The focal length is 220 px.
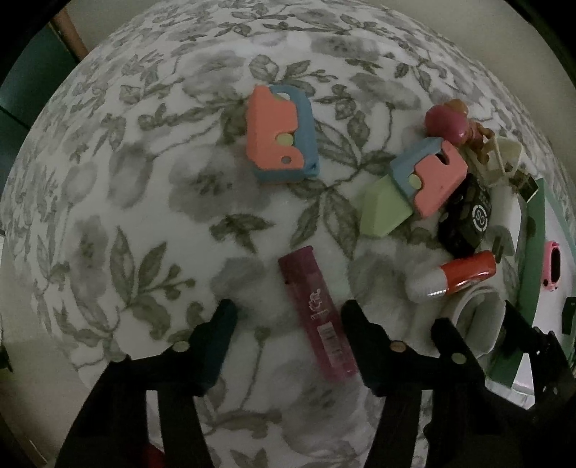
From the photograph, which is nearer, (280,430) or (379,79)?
(280,430)

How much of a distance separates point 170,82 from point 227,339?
0.222 m

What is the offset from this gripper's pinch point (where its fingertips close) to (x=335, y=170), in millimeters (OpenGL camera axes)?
(31, 84, -3)

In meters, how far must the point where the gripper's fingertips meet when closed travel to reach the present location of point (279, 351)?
0.029

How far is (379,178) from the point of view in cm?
13.3

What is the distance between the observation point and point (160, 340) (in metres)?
0.117

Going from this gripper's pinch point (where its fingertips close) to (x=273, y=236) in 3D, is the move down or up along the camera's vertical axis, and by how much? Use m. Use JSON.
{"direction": "up", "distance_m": 0.041}

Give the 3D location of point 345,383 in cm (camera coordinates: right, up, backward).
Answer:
(3.6, -8.5, -11.5)

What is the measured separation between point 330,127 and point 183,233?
122 millimetres

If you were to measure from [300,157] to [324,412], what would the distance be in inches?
6.09

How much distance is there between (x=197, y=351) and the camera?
2.77 inches

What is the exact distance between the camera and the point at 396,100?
0.144 metres

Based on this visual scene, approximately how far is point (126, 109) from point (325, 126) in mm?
192

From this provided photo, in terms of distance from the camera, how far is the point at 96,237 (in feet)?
0.411

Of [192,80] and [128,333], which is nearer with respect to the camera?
[128,333]

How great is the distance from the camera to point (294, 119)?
11.7cm

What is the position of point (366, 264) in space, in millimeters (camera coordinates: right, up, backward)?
(47, -10, -125)

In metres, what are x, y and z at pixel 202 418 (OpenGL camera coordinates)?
(-0.058, -0.116, -0.109)

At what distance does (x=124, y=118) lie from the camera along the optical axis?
0.140m

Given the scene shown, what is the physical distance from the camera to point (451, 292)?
10.6 centimetres

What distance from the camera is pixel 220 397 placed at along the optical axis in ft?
0.369

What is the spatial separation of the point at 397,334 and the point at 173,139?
20.7cm

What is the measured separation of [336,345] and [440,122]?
6.65 inches

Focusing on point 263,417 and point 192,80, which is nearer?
point 263,417

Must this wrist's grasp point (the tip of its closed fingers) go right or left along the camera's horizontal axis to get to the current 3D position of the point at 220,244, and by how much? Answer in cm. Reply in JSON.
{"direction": "left", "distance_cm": 3.9}
